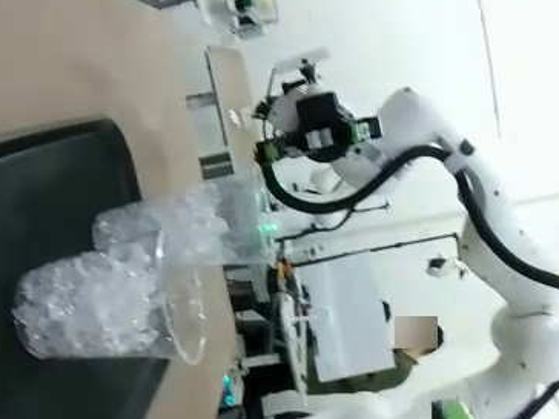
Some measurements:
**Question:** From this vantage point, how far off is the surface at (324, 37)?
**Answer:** Somewhere near 350.8 centimeters.

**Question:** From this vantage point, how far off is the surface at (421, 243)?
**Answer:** Somewhere near 336.4 centimeters.

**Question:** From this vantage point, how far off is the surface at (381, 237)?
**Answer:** Somewhere near 373.3 centimeters.

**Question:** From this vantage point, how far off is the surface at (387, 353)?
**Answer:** Somewhere near 251.5 centimeters.

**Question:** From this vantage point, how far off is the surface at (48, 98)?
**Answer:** Somewhere near 42.2 centimeters.

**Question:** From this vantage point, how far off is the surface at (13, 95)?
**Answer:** Somewhere near 36.5 centimeters.

